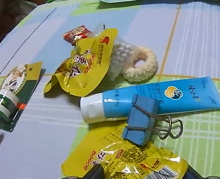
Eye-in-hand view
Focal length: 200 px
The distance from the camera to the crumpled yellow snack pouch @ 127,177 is 0.133 metres.
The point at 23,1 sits 1.026 metres from the camera.
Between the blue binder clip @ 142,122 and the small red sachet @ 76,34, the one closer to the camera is the blue binder clip.
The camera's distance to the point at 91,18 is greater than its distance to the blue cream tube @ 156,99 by 0.186 metres.
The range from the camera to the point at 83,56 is 0.223 metres.
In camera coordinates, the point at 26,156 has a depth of 0.204 metres.
